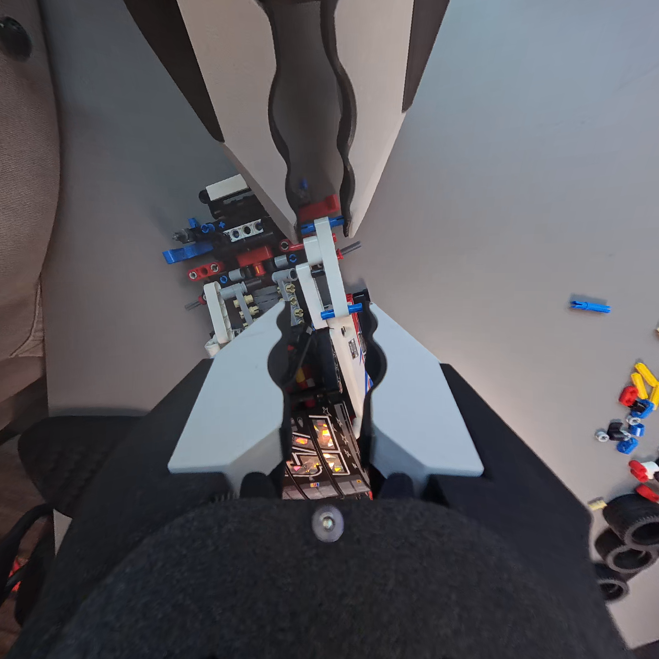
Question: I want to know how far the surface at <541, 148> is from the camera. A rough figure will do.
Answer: 16 cm.

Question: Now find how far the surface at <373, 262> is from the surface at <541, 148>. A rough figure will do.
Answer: 12 cm.

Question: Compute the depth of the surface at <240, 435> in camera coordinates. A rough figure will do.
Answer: 7 cm.

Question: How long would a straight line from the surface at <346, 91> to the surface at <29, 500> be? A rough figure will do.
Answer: 224 cm.

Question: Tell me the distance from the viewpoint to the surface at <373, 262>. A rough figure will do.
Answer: 19 cm.

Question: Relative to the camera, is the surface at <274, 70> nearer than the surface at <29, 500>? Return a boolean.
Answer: True

